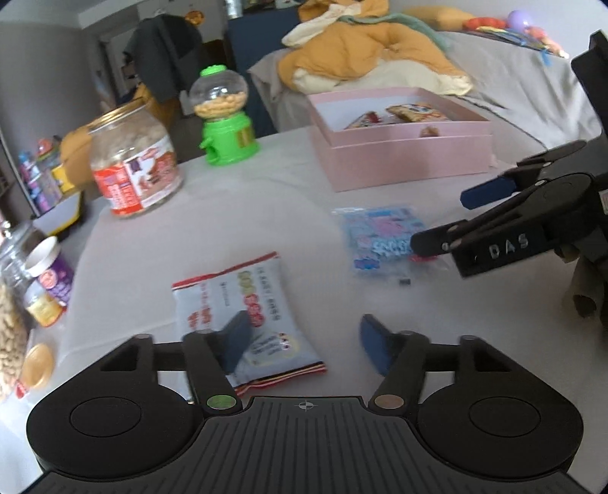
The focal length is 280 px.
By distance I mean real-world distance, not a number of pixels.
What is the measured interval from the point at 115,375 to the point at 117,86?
5.429 metres

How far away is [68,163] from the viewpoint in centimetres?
106.0

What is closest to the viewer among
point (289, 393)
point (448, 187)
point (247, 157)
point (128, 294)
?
point (289, 393)

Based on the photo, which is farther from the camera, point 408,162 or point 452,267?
point 408,162

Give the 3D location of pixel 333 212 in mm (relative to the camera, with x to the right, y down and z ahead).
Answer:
(26, -36, 263)

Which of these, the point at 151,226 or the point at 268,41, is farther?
the point at 268,41

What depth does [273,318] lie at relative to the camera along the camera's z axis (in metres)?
0.171

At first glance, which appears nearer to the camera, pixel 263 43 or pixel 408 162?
pixel 408 162

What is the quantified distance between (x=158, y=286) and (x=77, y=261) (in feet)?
1.511

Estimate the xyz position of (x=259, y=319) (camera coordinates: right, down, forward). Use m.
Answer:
(-0.028, 0.042, 0.171)

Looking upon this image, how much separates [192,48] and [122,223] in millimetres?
1243

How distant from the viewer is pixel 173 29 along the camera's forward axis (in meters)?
0.926

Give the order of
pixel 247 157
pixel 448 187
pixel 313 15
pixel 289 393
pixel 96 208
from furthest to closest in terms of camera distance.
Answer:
pixel 313 15
pixel 96 208
pixel 247 157
pixel 448 187
pixel 289 393

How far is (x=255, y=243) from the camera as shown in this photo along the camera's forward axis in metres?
0.246

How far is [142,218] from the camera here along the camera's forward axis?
31.6 cm

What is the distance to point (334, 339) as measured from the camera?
167 mm

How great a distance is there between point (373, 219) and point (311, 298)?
0.085m

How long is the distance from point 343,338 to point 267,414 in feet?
0.378

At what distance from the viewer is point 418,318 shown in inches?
6.58

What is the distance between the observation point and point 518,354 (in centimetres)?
13.1

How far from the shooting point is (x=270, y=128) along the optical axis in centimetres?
152.0

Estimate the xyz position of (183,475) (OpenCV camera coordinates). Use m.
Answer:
(-0.022, 0.041, 0.036)

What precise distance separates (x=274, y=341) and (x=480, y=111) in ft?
3.039
